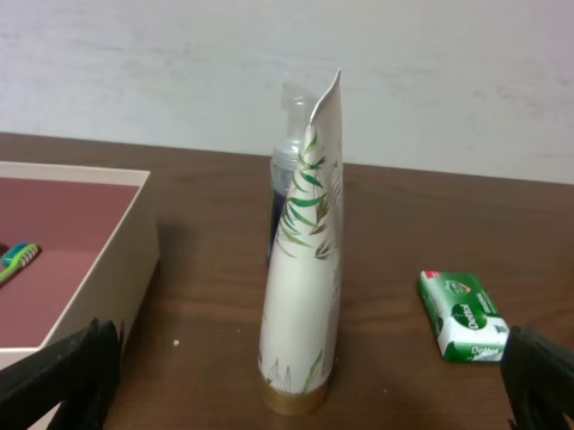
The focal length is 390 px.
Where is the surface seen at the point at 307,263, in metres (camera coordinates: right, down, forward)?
(0.011, 0.025, 0.202)

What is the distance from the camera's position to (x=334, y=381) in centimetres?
28.3

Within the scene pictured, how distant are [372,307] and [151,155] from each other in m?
0.41

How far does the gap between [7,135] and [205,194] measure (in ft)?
1.14

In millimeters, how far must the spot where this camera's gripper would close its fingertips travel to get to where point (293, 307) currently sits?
118

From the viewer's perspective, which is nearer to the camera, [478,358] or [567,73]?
[478,358]

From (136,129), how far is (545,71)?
2.001 ft

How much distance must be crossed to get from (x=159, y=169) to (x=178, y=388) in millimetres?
355

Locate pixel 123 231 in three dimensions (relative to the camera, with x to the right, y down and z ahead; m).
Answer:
(-0.114, 0.011, 0.279)

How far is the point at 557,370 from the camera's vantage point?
7.2 cm

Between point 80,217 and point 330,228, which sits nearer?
point 330,228

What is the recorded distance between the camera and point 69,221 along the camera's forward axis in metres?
0.36

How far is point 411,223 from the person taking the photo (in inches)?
18.91

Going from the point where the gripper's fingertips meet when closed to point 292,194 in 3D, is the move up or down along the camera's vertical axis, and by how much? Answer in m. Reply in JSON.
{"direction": "up", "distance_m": 0.045}

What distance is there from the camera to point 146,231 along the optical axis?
0.34 m

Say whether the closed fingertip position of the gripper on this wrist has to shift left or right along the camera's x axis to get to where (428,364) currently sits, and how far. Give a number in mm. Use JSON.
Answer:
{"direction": "right", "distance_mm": 107}

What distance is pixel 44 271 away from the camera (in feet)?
1.17

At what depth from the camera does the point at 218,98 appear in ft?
1.88

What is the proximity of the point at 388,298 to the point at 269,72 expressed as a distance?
357mm

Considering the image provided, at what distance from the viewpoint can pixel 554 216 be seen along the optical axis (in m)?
0.53

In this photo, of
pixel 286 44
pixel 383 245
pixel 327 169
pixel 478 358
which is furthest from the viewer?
pixel 286 44

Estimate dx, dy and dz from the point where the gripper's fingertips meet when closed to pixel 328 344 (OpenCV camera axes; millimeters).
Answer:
(20, 43, 137)

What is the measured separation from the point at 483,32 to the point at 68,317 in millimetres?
573

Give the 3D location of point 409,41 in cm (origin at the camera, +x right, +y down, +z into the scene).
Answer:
(16.8, -23.8, 51.9)

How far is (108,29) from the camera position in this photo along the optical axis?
526 millimetres

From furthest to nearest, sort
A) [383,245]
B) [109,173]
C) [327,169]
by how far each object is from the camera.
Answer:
[383,245] > [109,173] > [327,169]

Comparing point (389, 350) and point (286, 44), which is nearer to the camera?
point (389, 350)
